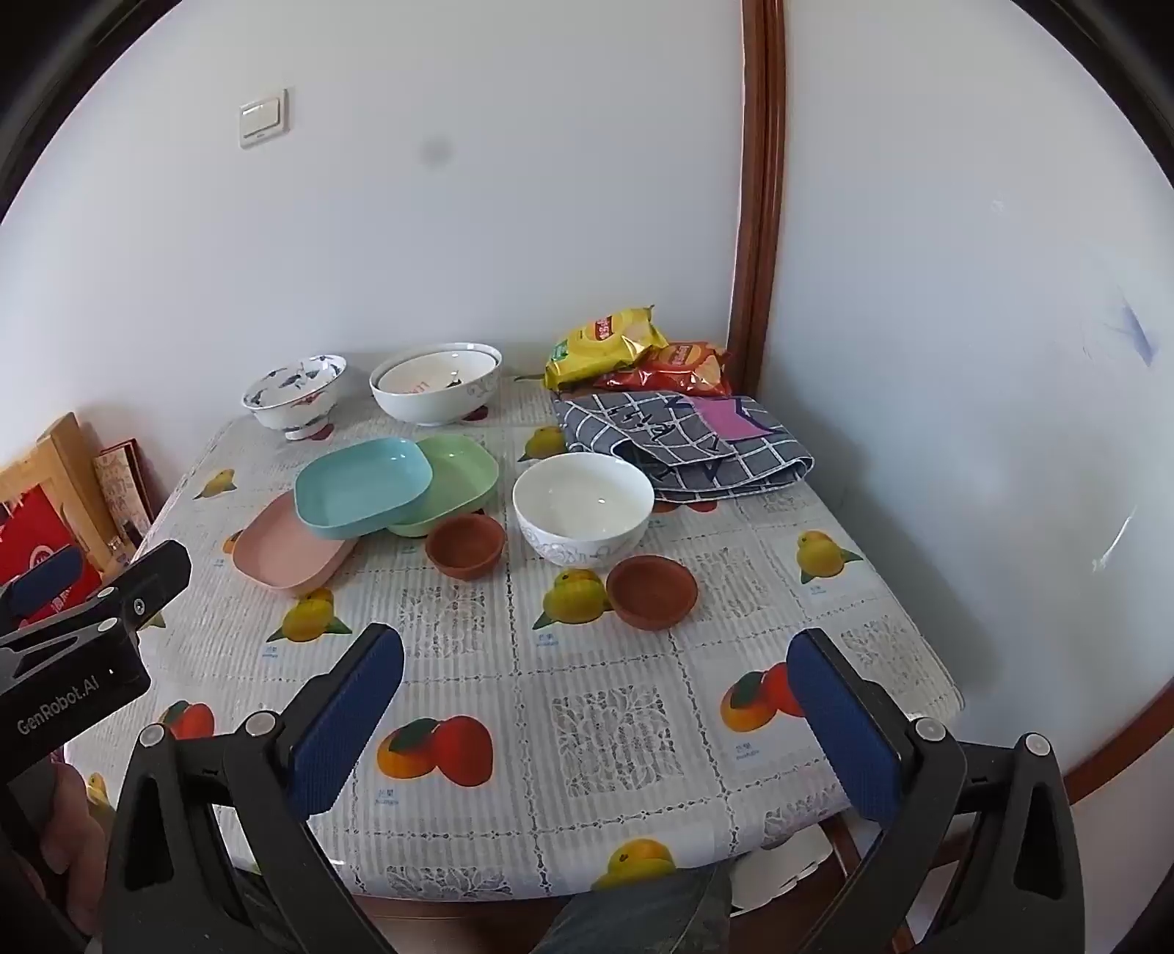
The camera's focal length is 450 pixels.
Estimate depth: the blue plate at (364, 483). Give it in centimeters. 43.7 cm
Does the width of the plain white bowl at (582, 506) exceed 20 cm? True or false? False
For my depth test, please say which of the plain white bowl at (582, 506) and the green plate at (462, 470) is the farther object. The green plate
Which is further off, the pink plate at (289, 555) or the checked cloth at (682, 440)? The checked cloth
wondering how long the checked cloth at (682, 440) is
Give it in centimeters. 28.2 cm
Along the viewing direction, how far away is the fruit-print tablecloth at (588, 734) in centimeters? 28.1 cm
